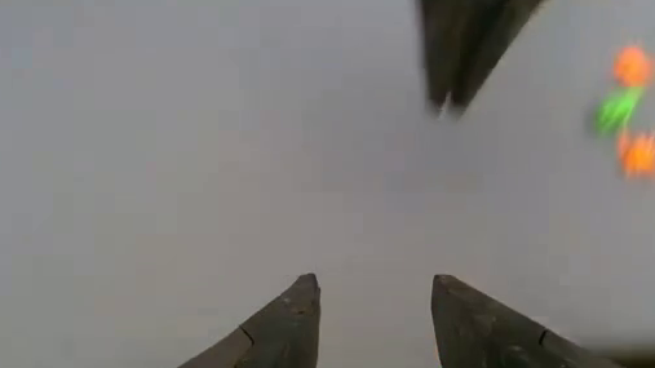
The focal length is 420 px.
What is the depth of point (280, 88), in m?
0.264
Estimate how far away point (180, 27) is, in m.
0.278
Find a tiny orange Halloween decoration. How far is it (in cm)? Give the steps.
Position in the image: (633, 62)
Opposite edges: (618, 54), (648, 83)
Apparent span = sqrt((648 - 618)^2 + (83 - 54)^2) = 42 px
True span ≈ 2.9 cm
Distance = focal length * true span / apparent span = 420 * 2.9 / 42 = 29.0 cm
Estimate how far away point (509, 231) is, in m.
0.234
